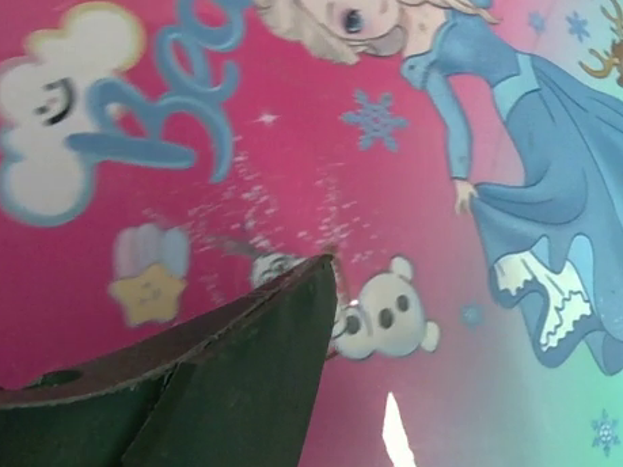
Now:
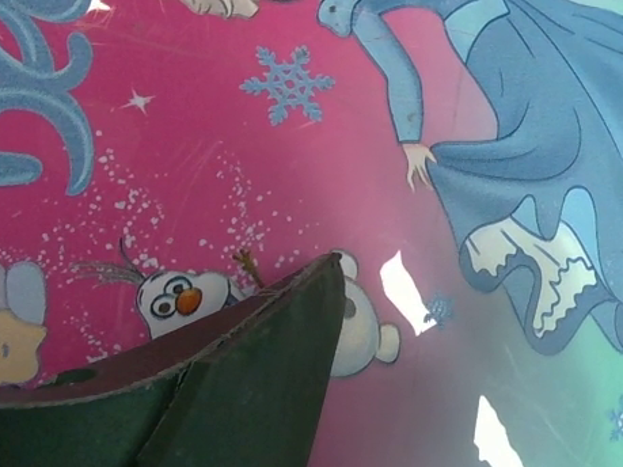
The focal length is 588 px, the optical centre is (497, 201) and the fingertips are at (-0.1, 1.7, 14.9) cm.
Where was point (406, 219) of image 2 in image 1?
[452, 239]
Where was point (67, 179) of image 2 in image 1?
[211, 170]
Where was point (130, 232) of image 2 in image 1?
[251, 218]
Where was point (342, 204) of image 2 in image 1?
[406, 219]
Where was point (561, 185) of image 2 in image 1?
[569, 230]
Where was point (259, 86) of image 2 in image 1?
[354, 119]
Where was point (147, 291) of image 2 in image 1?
[258, 265]
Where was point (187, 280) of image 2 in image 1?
[287, 261]
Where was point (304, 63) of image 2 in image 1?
[388, 106]
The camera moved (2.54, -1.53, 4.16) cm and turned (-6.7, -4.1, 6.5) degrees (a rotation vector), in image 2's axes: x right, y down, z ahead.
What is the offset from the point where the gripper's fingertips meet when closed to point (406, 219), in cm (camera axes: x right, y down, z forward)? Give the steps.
Match in image 1: (452, 239)
Lens distortion: small
With the camera's turn undone = (452, 239) rotated by (6.7, 4.1, -6.5) degrees = (495, 173)
Shift in x = 495 − 406 = 89 px
Pixels from centre = 495 − 497 = -2 px
Depth = (focal length × move right − pixels from centre × move ahead) / shift = (588 × 2.54 − (-2) × 4.16) / 89 = (1493.52 − (-8.32)) / 89 = 1501.84 / 89 = 16.9 cm
Right of the camera = (x − centre x) × depth / focal length = (406 − 497) × 16.9 / 588 = -2.6 cm
Down from the camera = (y − centre y) × depth / focal length = (219 − 201) × 16.9 / 588 = 0.5 cm
From the fingertips = (right, down, depth) − fingertips = (-2.6, 0.5, 16.9) − (-0.1, 1.7, 14.9) = (-2.5, -1.2, 2.0) cm
Would closing now pinch that exact spot? no
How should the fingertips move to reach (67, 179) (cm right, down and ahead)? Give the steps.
Match in image 1: (211, 170)
Lens distortion: small
With the camera's turn undone = (211, 170) rotated by (6.7, 4.1, -6.5) degrees = (253, 132)
Shift in x = 253 − 67 = 186 px
Pixels from centre = 253 − 497 = -244 px
Depth = (focal length × move right − pixels from centre × move ahead) / shift = (588 × 2.54 − (-244) × 4.16) / 186 = (1493.52 − (-1015.04)) / 186 = 2508.56 / 186 = 13.5 cm
Right of the camera = (x − centre x) × depth / focal length = (67 − 497) × 13.5 / 588 = -9.9 cm
Down from the camera = (y − centre y) × depth / focal length = (179 − 201) × 13.5 / 588 = -0.5 cm
From the fingertips = (right, down, depth) − fingertips = (-9.9, -0.5, 13.5) − (-0.1, 1.7, 14.9) = (-9.8, -2.2, -1.4) cm
Would closing now pinch that exact spot? no
